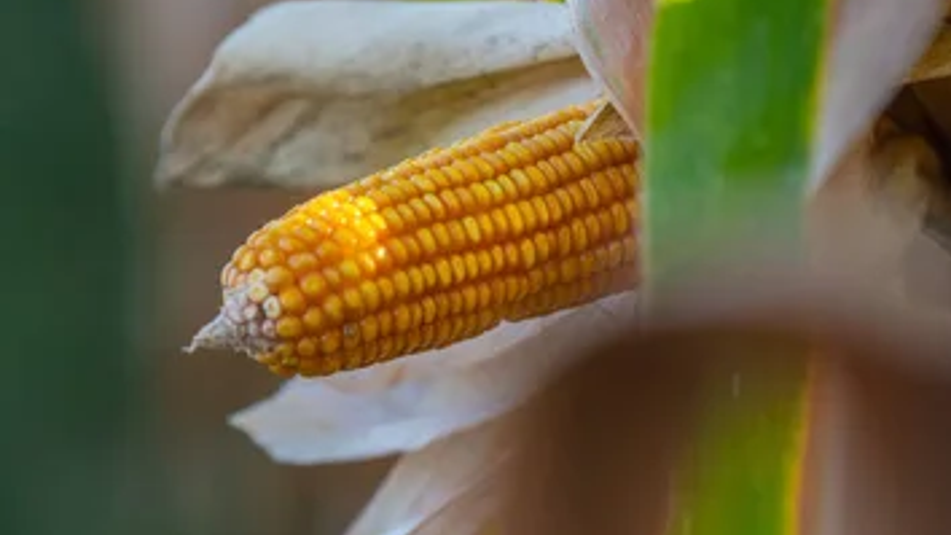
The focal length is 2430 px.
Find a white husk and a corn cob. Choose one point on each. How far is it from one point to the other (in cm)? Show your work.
White husk: at (364, 87), depth ≈ 73.2 cm
Corn cob: at (436, 248), depth ≈ 64.7 cm
Difference in the image plane ≈ 5.8 cm
Depth difference = 73.2 - 64.7 = 8.5 cm
Total distance = √(difference in the image plane² + depth difference²) = √(5.8² + 8.5²) = 10.3 cm
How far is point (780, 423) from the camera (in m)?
0.625
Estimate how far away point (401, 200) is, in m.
0.653
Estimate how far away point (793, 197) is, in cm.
61.4
